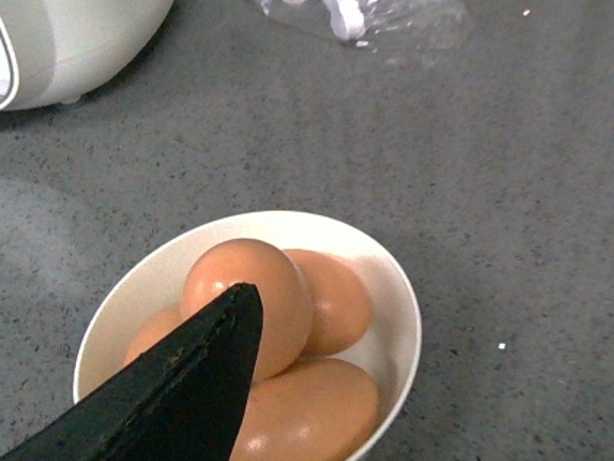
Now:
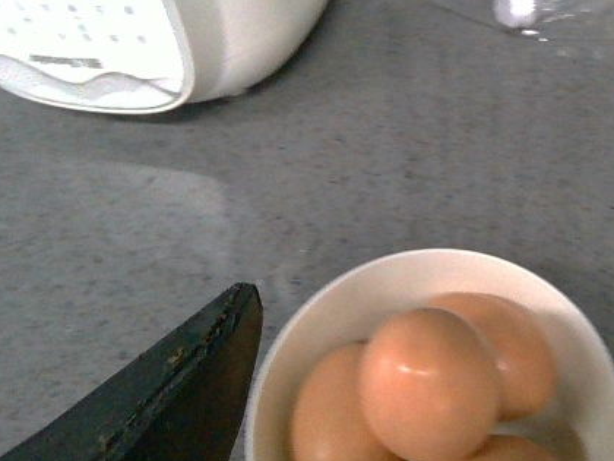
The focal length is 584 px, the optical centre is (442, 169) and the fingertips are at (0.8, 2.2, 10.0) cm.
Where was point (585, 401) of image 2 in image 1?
[396, 331]
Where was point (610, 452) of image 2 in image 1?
[411, 357]
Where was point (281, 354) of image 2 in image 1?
[108, 312]
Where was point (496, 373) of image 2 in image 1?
[315, 307]
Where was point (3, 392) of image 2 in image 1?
out of view
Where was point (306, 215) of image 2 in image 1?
[144, 207]
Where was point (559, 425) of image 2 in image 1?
[375, 352]
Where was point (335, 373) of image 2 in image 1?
[162, 323]
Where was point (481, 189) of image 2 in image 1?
[315, 175]
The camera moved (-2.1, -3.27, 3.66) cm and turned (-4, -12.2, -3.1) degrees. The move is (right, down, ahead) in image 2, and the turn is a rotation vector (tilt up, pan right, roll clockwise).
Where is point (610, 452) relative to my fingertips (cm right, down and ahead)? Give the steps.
Same point in image 1: (411, 357)
Lens distortion: small
With the camera's turn undone = (411, 357) rotated by (4, 12.2, 3.1) degrees = (527, 316)
Parallax in y = 316 - 452 = -136 px
Pixels from centre = 316 - 169 = 147 px
Depth = (focal length × move down - pixels from centre × move ahead) / parallax = (584 × (-3.27) - 147 × 3.66) / (-136) = (-1909.68 - 538.02) / (-136) = -2447.7 / (-136) = 18.0 cm
Right of the camera = (x - centre x) × depth / focal length = (610 - 442) × 18.0 / 584 = 5.2 cm
Down from the camera = (y - centre y) × depth / focal length = (452 - 169) × 18.0 / 584 = 8.7 cm
Offset = (right, down, depth) - fingertips = (5.2, 8.7, 18.0) - (0.8, 2.2, 10.0) = (4.4, 6.5, 8.0) cm
If I closed now, would that point be between the fingertips? no
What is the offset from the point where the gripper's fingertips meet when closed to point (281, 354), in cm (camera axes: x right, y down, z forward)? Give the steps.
Same point in image 1: (108, 312)
Lens distortion: small
With the camera's turn undone = (108, 312) rotated by (4, 12.2, 3.1) degrees = (255, 245)
Parallax in y = 245 - 354 = -109 px
Pixels from centre = 245 - 169 = 76 px
Depth = (focal length × move down - pixels from centre × move ahead) / parallax = (584 × (-3.27) - 76 × 3.66) / (-109) = (-1909.68 - 278.16) / (-109) = -2187.84 / (-109) = 20.1 cm
Right of the camera = (x - centre x) × depth / focal length = (281 - 442) × 20.1 / 584 = -5.5 cm
Down from the camera = (y - centre y) × depth / focal length = (354 - 169) × 20.1 / 584 = 6.4 cm
Offset = (right, down, depth) - fingertips = (-5.5, 6.4, 20.1) - (0.8, 2.2, 10.0) = (-6.3, 4.2, 10.1) cm
If I closed now, would that point be between the fingertips? no
